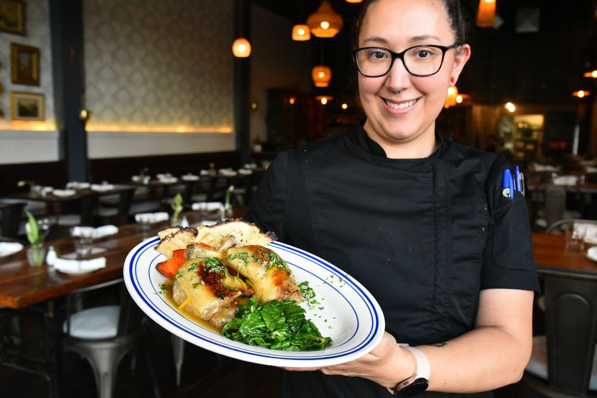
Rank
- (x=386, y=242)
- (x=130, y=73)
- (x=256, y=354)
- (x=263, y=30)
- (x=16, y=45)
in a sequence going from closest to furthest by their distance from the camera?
(x=256, y=354), (x=386, y=242), (x=16, y=45), (x=130, y=73), (x=263, y=30)

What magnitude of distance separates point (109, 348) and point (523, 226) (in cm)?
226

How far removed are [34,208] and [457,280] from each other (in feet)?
22.7

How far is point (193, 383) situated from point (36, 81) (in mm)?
5793

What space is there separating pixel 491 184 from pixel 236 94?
36.4 feet

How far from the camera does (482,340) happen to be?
94 cm

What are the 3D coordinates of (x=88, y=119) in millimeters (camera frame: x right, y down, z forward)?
(-3552, -1349, 7785)

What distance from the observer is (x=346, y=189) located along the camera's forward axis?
1.11 meters

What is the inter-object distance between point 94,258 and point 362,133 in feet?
6.69

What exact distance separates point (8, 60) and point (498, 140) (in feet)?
42.7

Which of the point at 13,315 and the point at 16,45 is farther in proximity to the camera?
the point at 16,45

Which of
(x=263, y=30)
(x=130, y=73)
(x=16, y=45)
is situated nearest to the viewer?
(x=16, y=45)

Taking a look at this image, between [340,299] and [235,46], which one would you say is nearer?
[340,299]

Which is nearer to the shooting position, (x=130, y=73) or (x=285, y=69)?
(x=130, y=73)

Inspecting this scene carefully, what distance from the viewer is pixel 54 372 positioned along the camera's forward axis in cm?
237

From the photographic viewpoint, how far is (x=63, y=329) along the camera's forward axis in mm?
2629

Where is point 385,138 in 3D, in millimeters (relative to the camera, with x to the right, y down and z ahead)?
(206, -145, 1096)

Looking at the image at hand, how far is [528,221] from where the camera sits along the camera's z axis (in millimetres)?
1073

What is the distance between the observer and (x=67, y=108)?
7246 mm

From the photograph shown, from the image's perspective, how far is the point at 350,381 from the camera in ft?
3.48

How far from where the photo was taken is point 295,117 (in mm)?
13227

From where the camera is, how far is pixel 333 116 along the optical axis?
15570 millimetres

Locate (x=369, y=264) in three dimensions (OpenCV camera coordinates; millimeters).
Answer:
(162, 151, 1056)
